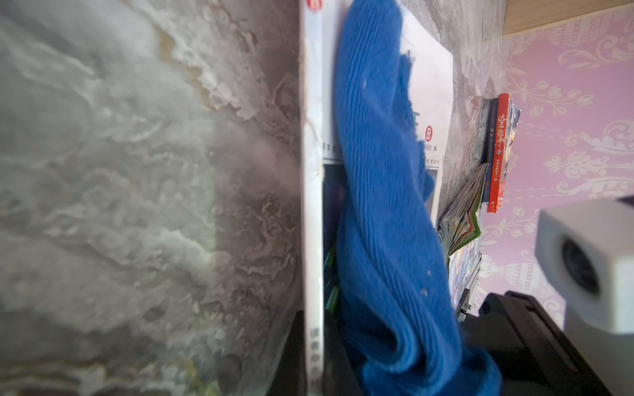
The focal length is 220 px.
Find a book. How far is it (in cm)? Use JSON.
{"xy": [489, 143], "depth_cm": 41.8}
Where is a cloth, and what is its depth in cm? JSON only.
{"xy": [410, 355], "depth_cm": 8.3}
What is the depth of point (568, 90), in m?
0.500
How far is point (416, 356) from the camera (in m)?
0.085
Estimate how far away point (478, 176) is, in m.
0.362
